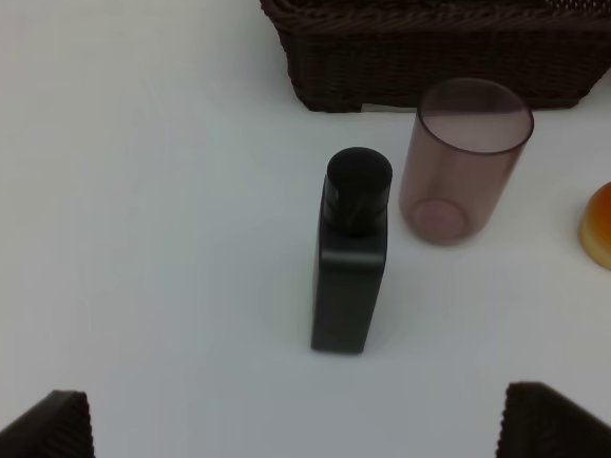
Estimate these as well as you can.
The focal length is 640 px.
> Which way is the dark pump bottle at (352, 252) from the gripper, left or right?
Confirmed: right.
> The mauve cup at (463, 156): nearer than 7 inches to the end effector's fingertips? (Y/N)
N
> Does pointing the jaws straight at the dark brown basket at (432, 48) require an upward or a downward shift in the gripper camera image?
Go up to aim at the dark brown basket at (432, 48).
> Sideways adjustment for the dark brown basket at (432, 48)? In inches, please.
About 4.1 inches to the right, I think.
> How far is it, along the gripper's heading, from the fingertips to the dark pump bottle at (352, 252)? In inches, please.
7.3 inches or so.
